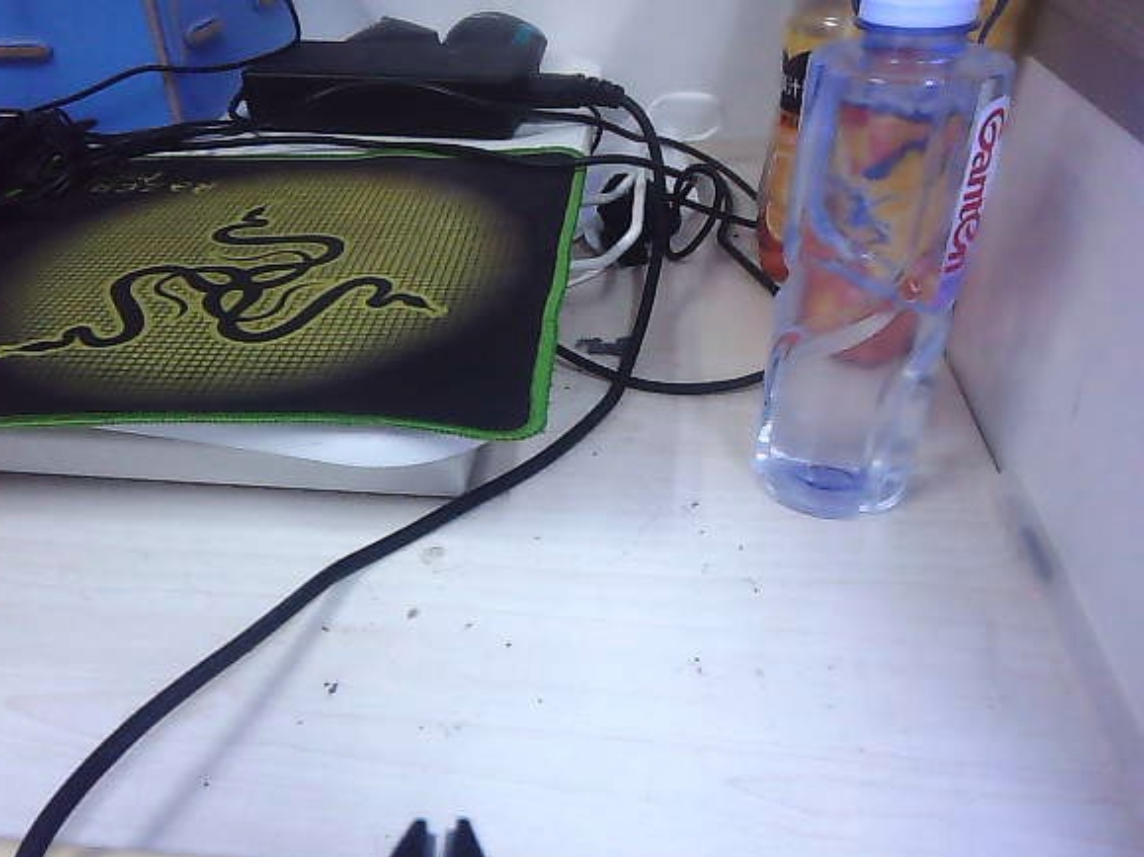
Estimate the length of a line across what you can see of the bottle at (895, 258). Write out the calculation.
True size ≈ 5.4 cm
Endpoints: (788, 237), (962, 272)
Apparent size = sqrt((962 - 788)^2 + (272 - 237)^2) = 177 px
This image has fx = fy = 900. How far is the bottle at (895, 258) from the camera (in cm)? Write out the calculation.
Depth = focal length * true size / apparent size = 900 * 5.4 / 177 = 27.5 cm
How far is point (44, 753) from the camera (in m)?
0.265
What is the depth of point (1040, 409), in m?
0.325
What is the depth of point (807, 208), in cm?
28.3
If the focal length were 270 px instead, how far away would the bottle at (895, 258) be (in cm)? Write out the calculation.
Depth = focal length * true size / apparent size = 270 * 5.4 / 177 = 8.2 cm
